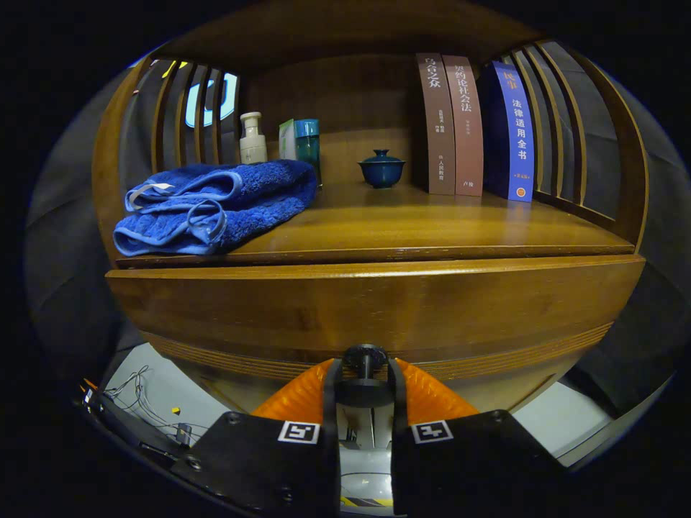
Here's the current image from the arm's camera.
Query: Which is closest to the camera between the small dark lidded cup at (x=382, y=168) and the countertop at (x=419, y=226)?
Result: the countertop
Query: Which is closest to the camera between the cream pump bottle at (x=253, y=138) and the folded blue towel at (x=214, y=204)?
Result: the folded blue towel
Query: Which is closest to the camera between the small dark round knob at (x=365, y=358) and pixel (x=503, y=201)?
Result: the small dark round knob at (x=365, y=358)
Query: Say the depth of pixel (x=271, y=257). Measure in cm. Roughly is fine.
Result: Approximately 14 cm.
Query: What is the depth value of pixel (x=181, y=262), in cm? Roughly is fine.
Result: It's roughly 14 cm from the lens.
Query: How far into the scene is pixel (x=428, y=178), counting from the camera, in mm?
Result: Depth: 279 mm.
